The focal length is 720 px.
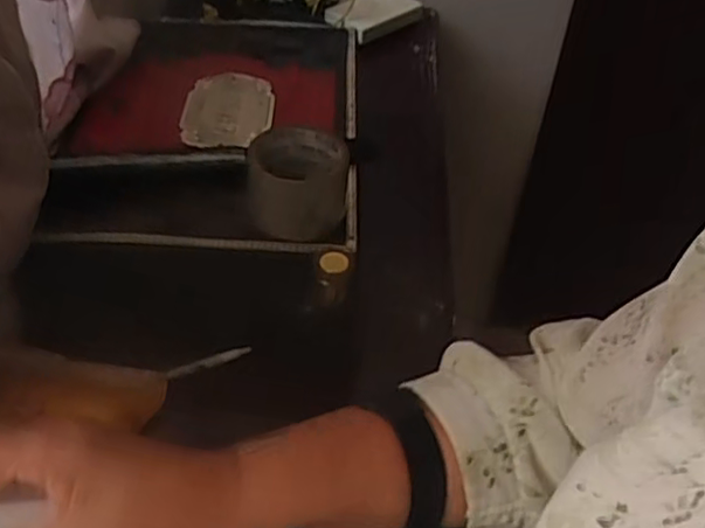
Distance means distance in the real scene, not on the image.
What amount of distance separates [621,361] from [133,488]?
8.73 inches

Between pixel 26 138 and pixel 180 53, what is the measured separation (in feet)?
1.32

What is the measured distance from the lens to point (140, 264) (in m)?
0.65

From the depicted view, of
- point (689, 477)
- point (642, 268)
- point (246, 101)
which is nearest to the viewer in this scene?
point (689, 477)

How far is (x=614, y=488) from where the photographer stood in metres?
0.27

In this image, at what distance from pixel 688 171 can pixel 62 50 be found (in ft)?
3.77

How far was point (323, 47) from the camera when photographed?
2.942ft

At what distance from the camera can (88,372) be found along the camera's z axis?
0.63 m

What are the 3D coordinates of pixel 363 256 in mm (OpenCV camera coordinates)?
(10, -8, 751)

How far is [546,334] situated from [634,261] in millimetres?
1310

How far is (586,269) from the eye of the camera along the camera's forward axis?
1.70 metres

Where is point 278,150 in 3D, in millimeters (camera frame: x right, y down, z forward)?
(-68, -104, 655)

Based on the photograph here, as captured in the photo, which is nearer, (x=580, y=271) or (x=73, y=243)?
(x=73, y=243)

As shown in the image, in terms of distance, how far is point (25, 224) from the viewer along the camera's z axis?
23.00 inches

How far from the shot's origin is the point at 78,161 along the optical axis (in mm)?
642

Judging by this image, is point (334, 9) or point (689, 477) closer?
point (689, 477)

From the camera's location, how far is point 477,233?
5.761 ft

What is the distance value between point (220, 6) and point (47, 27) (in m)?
0.51

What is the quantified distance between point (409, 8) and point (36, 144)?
0.81 metres

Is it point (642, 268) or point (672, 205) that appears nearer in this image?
point (672, 205)

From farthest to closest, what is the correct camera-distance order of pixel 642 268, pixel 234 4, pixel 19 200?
pixel 642 268 → pixel 234 4 → pixel 19 200

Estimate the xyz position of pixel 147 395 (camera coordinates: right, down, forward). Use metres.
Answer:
(-0.185, 0.119, 0.637)

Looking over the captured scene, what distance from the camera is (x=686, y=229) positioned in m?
1.53
